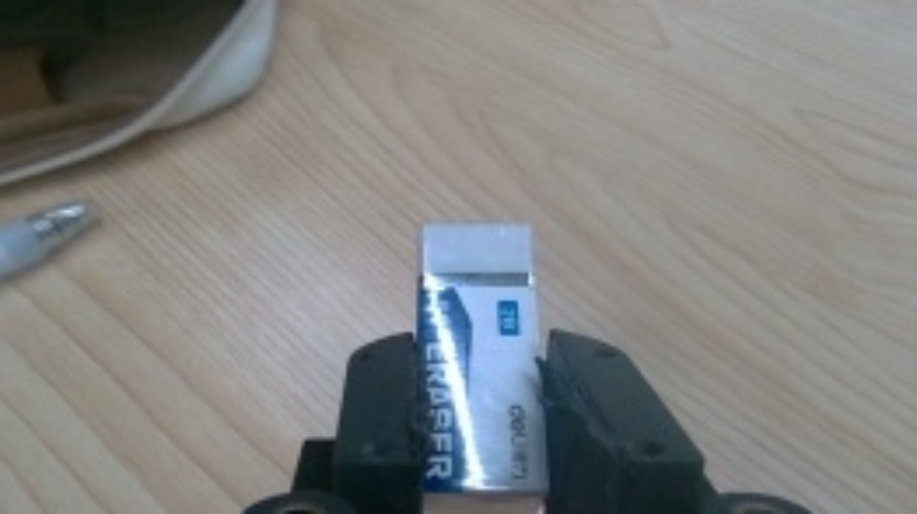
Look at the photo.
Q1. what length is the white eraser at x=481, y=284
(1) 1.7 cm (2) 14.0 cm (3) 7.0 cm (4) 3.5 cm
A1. 4

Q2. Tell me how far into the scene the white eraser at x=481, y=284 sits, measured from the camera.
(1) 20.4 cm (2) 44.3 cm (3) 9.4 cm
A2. 3

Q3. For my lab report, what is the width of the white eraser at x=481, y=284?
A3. 1.4 cm

